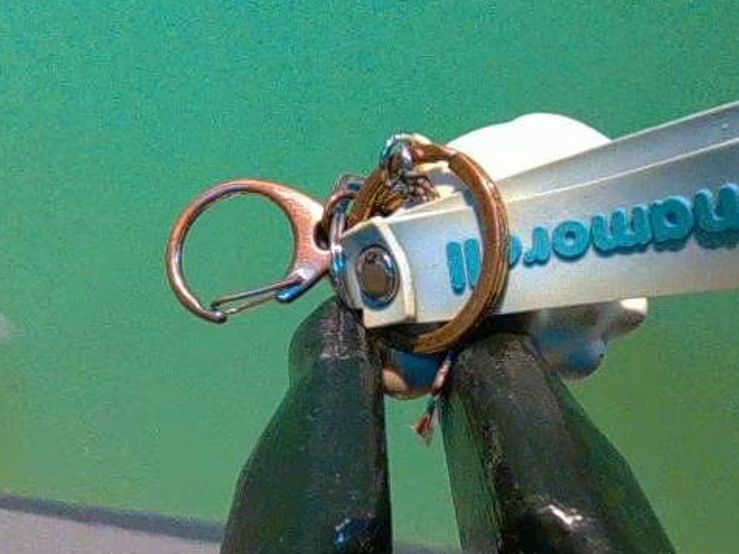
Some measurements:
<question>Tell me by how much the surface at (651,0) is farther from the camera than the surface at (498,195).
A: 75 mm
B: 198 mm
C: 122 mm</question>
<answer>A</answer>
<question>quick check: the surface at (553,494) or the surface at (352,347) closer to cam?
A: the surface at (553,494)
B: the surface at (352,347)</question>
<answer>A</answer>
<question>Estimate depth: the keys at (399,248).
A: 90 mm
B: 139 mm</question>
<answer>A</answer>
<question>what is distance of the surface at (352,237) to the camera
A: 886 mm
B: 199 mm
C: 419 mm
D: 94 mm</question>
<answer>D</answer>
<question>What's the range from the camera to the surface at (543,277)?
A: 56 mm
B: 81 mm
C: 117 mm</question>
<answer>B</answer>
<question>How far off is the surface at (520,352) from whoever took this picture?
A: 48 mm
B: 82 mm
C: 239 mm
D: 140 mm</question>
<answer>B</answer>
